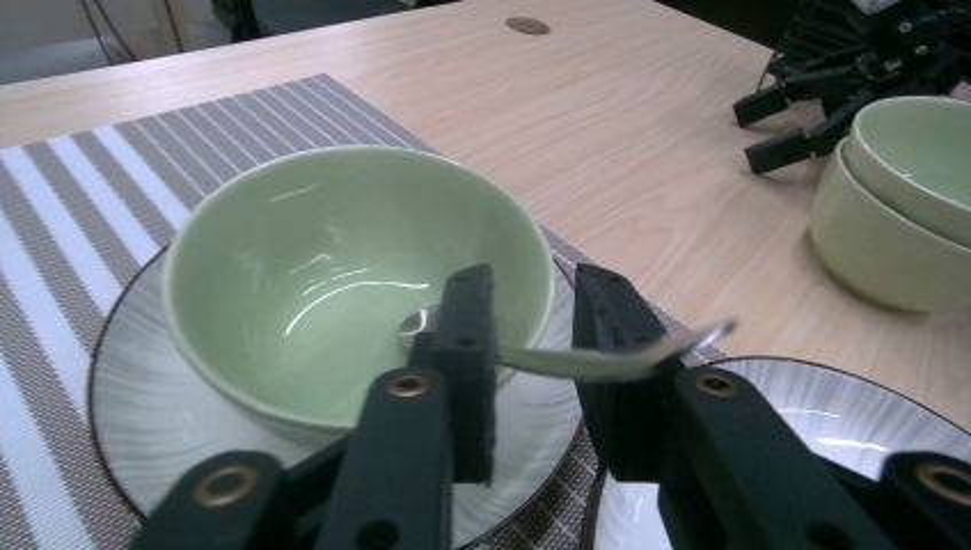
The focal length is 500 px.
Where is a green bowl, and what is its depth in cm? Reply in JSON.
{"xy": [321, 246], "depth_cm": 20.9}
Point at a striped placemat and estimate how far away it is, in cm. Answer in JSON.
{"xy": [101, 189], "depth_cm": 26.9}
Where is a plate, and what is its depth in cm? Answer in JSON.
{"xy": [166, 422], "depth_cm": 17.3}
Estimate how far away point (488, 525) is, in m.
0.151
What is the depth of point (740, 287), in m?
0.289
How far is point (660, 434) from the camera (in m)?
0.077
